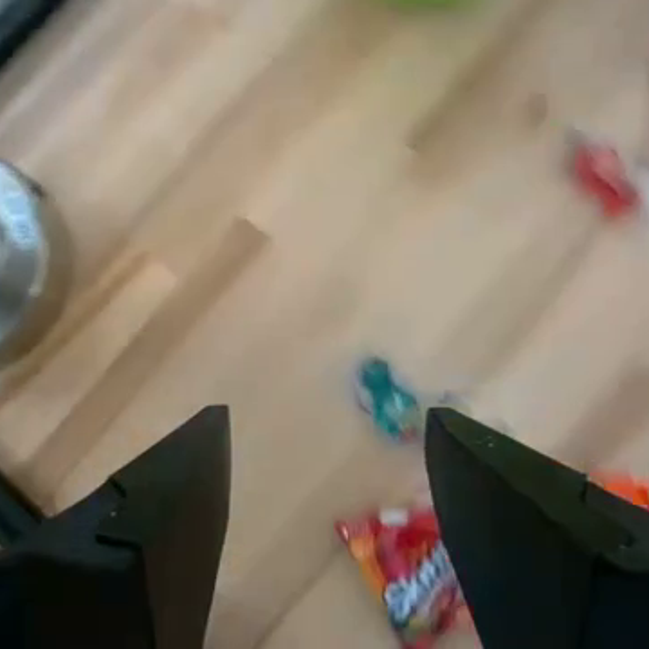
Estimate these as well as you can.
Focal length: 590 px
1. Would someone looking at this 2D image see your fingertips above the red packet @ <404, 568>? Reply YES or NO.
YES
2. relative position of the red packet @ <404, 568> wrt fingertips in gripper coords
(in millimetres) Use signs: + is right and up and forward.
53, -156, 136
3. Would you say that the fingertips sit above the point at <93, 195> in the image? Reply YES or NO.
NO
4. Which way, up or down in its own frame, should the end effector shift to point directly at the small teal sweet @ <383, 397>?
down
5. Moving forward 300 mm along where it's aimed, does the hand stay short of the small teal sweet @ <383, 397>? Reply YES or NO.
NO
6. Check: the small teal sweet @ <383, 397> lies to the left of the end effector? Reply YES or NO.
NO
